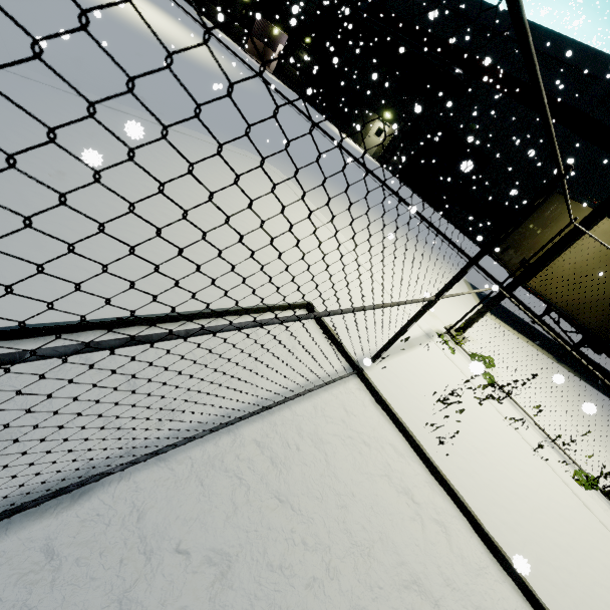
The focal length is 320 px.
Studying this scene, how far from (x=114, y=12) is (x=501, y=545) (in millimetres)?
20692

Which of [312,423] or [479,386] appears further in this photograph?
[479,386]

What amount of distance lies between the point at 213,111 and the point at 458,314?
1001 centimetres

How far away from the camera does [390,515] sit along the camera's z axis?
298 centimetres

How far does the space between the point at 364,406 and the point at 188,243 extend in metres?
3.03

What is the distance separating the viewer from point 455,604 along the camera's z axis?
2687mm

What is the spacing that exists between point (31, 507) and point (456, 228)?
2506cm

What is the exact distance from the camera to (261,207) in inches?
250

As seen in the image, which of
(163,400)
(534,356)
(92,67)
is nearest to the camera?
(163,400)

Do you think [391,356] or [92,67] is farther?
[92,67]

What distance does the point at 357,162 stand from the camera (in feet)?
66.1

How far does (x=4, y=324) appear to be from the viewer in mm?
2286

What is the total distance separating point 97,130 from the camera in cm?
505

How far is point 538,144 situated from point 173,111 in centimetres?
2097

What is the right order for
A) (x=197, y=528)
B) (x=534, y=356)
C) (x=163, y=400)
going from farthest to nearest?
(x=534, y=356) > (x=163, y=400) > (x=197, y=528)

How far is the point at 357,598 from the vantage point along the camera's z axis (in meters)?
2.33

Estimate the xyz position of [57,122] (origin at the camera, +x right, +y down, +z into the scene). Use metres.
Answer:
(-3.49, -2.57, 4.61)

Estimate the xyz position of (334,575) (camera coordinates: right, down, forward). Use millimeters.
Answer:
(222, 2024, 2362)

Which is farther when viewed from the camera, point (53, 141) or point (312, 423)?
point (312, 423)

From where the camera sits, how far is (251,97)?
16.8 m

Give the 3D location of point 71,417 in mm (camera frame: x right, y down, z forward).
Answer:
(-1614, 782, 2224)

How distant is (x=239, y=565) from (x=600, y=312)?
1253cm

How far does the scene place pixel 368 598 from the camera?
2.37 metres
